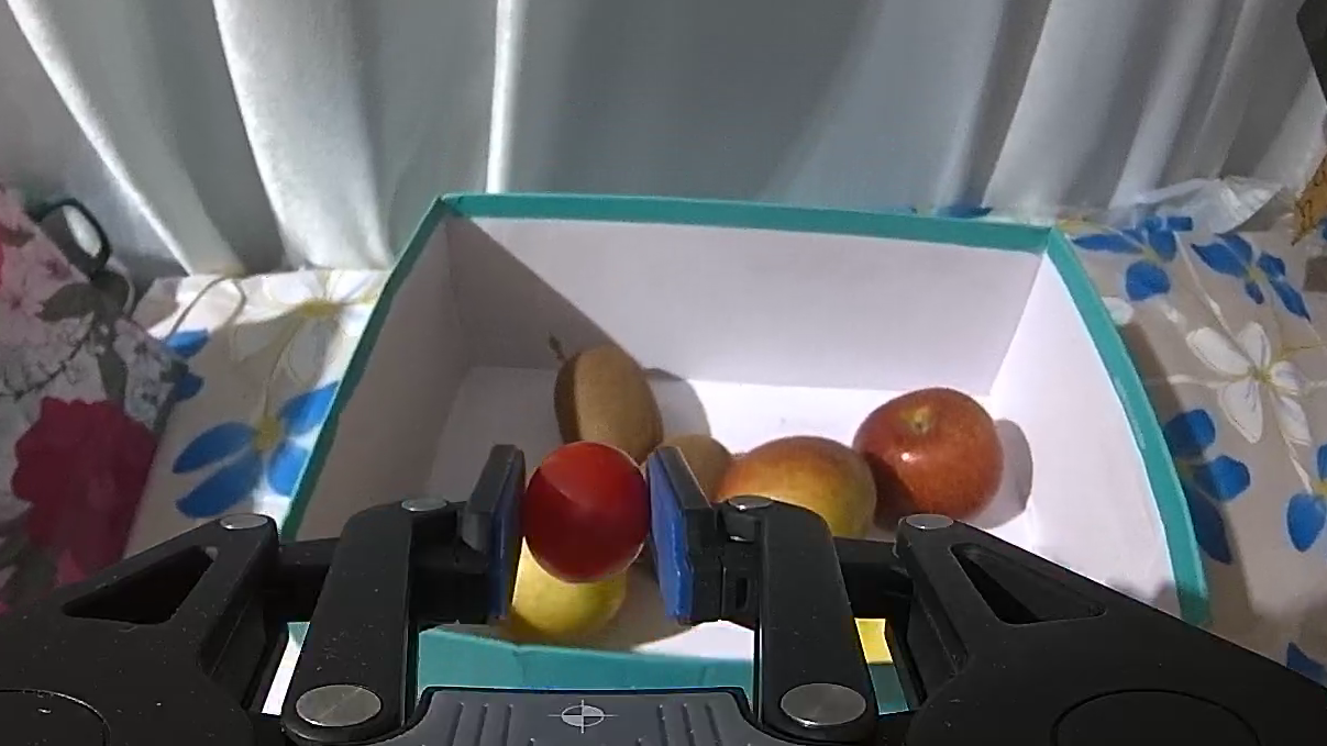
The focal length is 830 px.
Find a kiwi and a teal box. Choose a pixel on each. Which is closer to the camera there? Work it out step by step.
Kiwi: pixel (606, 398), depth ≈ 36.3 cm
Teal box: pixel (1128, 390), depth ≈ 25.7 cm
Compare the depths: 25.7 < 36.3
Closer to the camera: teal box
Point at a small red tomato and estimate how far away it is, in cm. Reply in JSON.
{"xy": [584, 511], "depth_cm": 12.8}
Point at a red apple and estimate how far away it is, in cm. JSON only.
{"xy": [930, 451], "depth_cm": 31.2}
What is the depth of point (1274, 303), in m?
0.43
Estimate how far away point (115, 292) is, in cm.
49.6
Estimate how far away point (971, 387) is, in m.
0.40
